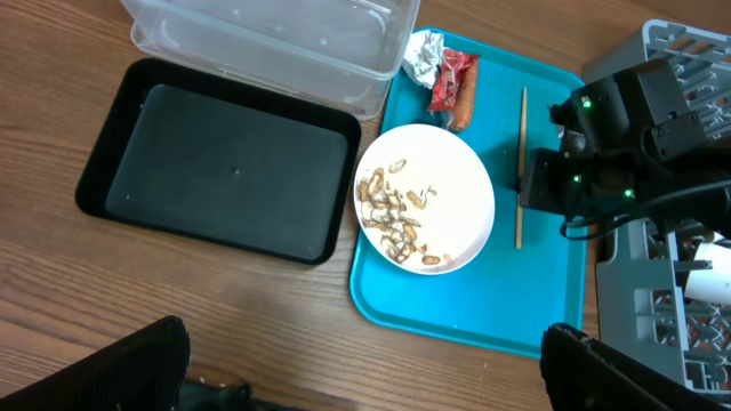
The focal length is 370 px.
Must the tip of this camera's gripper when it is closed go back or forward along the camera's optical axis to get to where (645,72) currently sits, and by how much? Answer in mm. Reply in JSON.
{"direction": "forward", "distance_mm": 203}

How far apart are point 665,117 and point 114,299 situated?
21.29 inches

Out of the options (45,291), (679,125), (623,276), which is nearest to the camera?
(679,125)

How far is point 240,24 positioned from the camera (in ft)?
1.594

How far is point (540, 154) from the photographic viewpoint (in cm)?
40.2

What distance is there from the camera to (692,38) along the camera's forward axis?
1.697 ft

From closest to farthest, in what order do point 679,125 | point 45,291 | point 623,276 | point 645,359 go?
point 679,125
point 45,291
point 645,359
point 623,276

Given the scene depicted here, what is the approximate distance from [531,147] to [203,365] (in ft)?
1.634

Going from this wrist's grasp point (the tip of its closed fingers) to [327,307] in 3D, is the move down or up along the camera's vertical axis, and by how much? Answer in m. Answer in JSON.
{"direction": "down", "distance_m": 0.083}

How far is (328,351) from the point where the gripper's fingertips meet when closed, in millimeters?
350

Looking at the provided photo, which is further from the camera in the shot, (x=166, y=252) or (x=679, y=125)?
(x=166, y=252)

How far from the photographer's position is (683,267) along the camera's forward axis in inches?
16.81

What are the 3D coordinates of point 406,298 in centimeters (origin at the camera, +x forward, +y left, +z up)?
(44.7, -4.7, -11.0)

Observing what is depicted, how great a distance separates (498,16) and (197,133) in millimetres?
475

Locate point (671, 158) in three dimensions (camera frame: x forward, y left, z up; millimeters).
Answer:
(285, -236, 38)

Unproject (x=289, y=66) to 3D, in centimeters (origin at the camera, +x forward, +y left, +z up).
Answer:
(42.8, 8.9, 16.2)

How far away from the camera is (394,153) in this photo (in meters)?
0.460

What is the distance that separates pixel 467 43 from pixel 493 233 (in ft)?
0.898

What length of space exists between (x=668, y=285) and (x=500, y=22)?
1.399ft

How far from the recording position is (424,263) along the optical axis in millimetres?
445

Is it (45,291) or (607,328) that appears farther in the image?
(607,328)

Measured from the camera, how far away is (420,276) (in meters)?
0.456

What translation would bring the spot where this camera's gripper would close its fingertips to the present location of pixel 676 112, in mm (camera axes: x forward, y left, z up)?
(201, -251, 110)

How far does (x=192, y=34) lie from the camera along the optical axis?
422 mm

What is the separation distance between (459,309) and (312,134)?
286 millimetres

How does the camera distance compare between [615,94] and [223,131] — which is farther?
[223,131]

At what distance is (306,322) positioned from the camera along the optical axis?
16.54 inches
